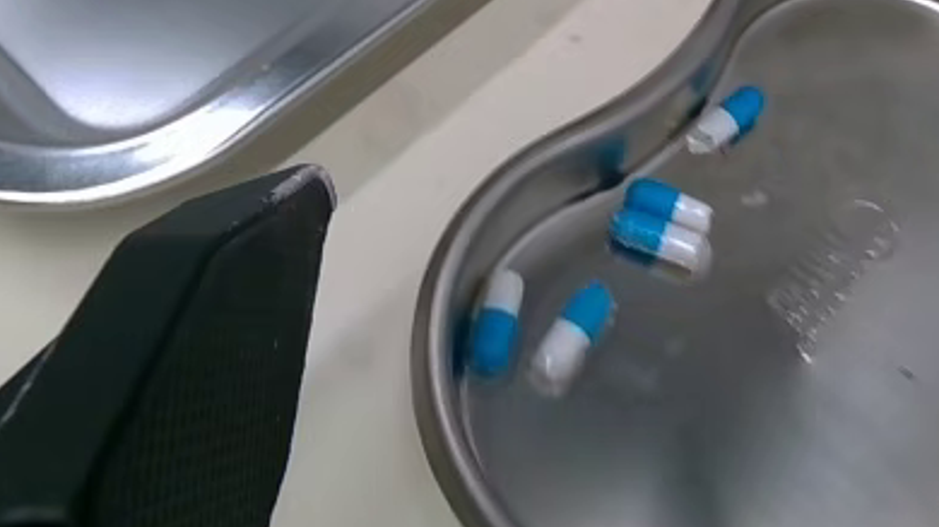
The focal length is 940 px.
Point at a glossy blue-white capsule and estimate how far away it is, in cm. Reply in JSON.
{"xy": [581, 321], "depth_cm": 18.1}
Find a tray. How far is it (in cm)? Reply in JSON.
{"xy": [802, 417], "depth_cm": 18.0}
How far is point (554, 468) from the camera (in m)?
0.169
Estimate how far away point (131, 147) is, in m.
0.177
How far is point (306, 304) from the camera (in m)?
0.094
